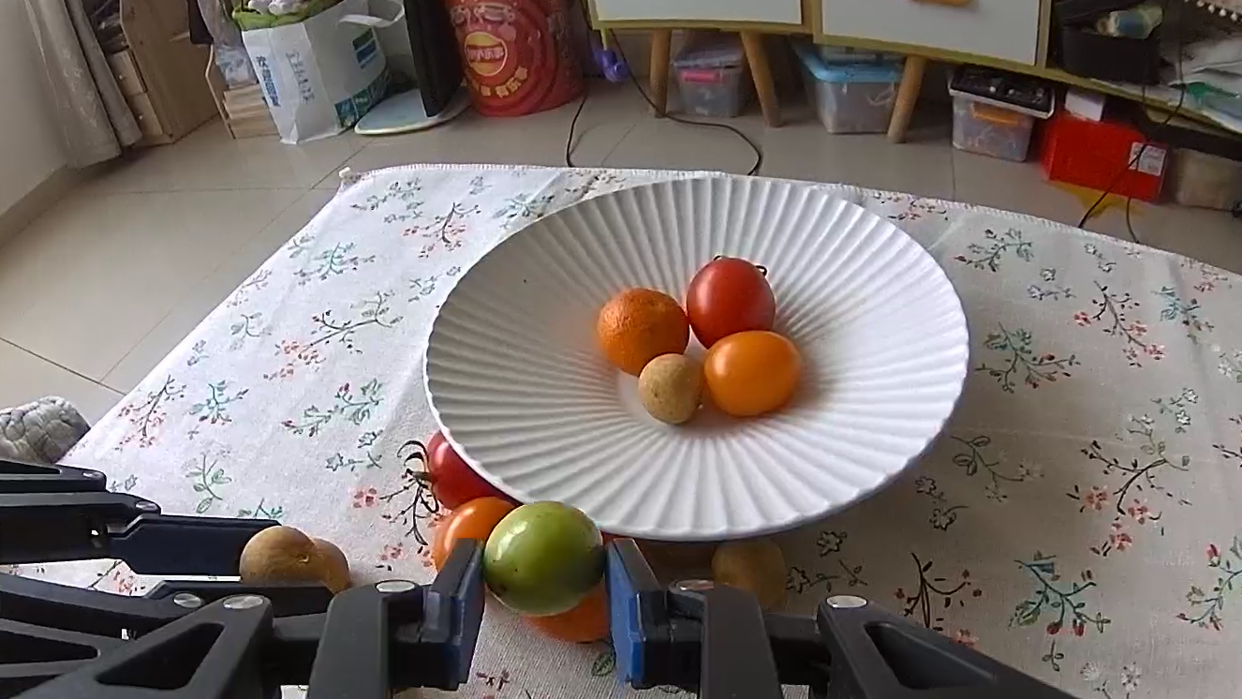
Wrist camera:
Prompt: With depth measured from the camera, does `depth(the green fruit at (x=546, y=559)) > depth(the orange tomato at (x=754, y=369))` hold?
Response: no

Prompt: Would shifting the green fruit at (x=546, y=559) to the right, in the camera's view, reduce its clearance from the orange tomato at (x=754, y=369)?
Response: yes

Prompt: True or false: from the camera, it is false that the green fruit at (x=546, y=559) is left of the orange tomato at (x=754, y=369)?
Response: false

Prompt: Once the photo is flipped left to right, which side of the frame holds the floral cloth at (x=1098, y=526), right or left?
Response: left

